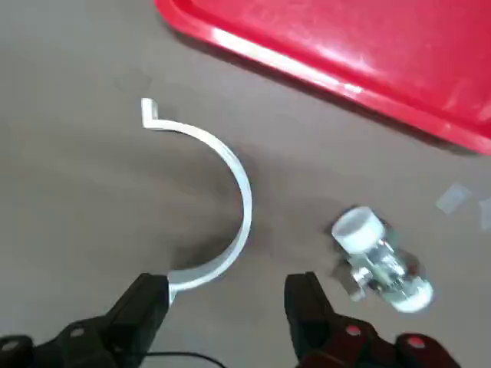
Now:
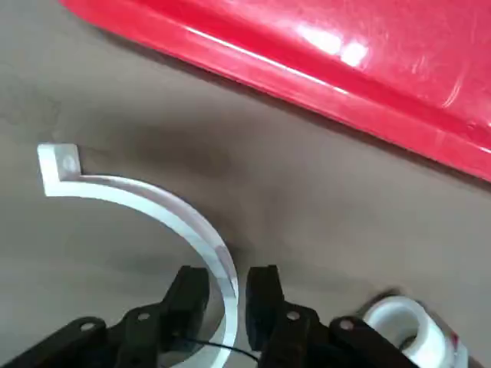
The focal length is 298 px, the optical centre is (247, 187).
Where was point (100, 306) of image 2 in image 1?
[161, 212]
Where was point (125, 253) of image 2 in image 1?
[180, 174]
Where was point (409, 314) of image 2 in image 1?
[360, 214]
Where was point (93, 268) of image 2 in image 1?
[159, 185]
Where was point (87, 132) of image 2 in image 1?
[165, 95]
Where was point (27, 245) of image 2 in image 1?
[120, 167]
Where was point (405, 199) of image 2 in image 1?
[357, 141]
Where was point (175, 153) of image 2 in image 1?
[215, 108]
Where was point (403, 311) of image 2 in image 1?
[357, 214]
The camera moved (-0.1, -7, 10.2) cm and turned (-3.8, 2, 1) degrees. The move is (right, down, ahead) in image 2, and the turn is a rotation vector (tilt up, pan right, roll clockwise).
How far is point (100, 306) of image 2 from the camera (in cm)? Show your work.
Same point in image 1: (161, 212)
Lens distortion: small
Corrected for the turn = (161, 212) rotated by (3.8, -2, -1) degrees = (150, 194)
Disparity in y = 194 - 306 = -112 px
Pixels from centre = 194 - 187 = 7 px
Depth = (focal length * move down - pixels from centre * move ahead) / disparity = (298 * (-7) - 7 * 10.2) / (-112) = (-2086 - 71.4) / (-112) = -2157.4 / (-112) = 19.3 cm
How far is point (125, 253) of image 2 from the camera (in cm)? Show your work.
Same point in image 1: (180, 174)
Lens distortion: small
Corrected for the turn = (180, 174) rotated by (3.8, -2, -1) degrees = (168, 155)
Disparity in y = 155 - 253 = -98 px
Pixels from centre = 155 - 187 = -32 px
Depth = (focal length * move down - pixels from centre * move ahead) / disparity = (298 * (-7) - (-32) * 10.2) / (-98) = (-2086 - (-326.4)) / (-98) = -1759.6 / (-98) = 18.0 cm
